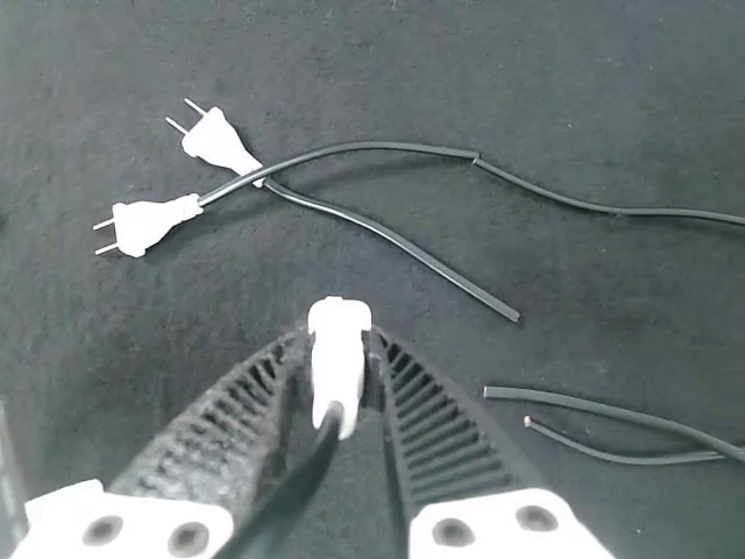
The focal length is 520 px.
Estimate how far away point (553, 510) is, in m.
0.08
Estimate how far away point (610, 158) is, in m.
0.23
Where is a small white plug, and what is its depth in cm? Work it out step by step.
Location: (213, 140)
Endpoints: (191, 156), (232, 125)
Apparent size = √((232 − 191)² + (156 − 125)²) = 51 px
Actual size ≈ 2.4 cm
Depth = focal length × actual size ÷ apparent size = 520 × 2.4 ÷ 51 = 24.5 cm
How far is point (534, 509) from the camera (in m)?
0.08
